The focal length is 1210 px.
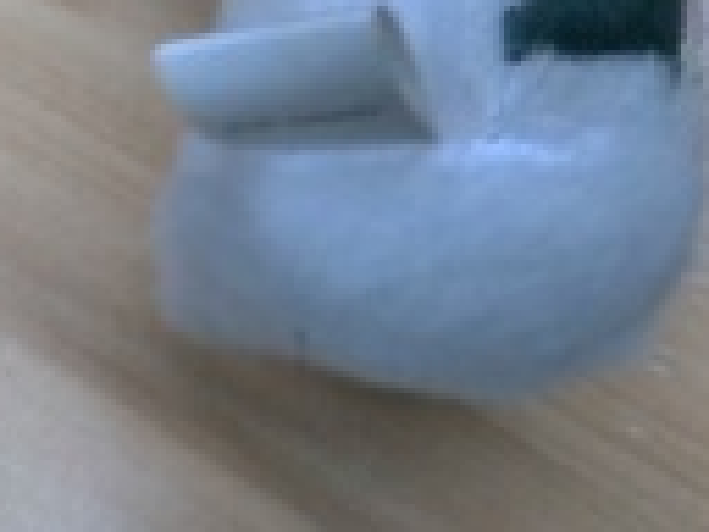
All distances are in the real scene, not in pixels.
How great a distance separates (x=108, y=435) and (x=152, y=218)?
1.10 inches

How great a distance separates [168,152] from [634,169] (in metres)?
0.066

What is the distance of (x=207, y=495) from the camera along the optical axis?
0.151 m

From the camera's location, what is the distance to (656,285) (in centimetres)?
11.2

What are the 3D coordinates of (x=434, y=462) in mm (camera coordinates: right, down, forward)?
(10, 25, 152)

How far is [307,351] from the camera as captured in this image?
0.115 meters

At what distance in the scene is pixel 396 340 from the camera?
0.362ft

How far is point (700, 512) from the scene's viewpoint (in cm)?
15.4

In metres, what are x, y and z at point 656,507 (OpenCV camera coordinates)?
(0.038, 0.031, 0.153)

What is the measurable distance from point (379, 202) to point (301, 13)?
0.058 feet

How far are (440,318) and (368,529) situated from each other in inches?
2.06

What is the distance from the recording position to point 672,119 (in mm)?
109

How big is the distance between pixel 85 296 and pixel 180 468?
0.025 m

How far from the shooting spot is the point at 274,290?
0.112 metres

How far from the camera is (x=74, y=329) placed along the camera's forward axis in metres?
0.151

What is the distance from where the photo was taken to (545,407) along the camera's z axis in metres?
0.153

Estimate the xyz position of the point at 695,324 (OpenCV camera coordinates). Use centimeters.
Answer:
(4.2, 0.8, 15.4)
